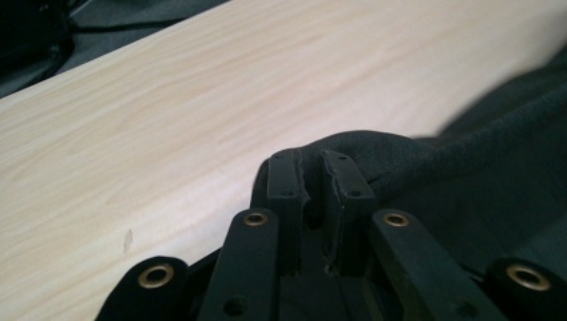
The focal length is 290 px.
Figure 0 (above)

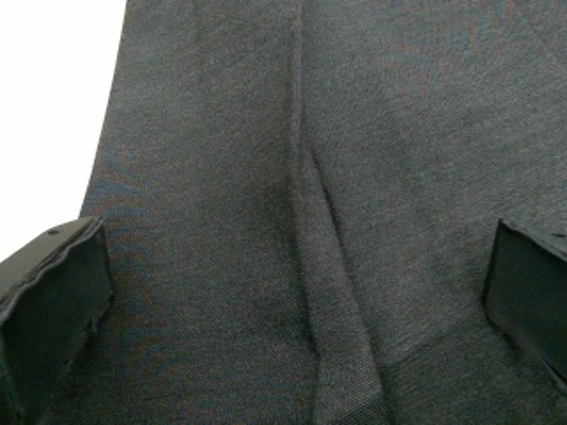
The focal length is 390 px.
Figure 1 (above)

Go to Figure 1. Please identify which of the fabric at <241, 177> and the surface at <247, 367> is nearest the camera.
the surface at <247, 367>
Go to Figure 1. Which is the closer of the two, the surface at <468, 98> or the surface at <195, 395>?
the surface at <195, 395>
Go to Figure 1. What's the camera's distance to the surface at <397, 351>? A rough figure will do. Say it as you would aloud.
ten centimetres
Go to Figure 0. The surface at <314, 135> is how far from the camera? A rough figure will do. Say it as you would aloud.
twenty-four centimetres
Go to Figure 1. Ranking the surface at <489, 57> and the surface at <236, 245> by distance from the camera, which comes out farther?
the surface at <489, 57>
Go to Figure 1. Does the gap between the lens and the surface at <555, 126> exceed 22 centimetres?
nope
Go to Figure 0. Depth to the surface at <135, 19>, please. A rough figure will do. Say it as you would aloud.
one hundred thirty-six centimetres
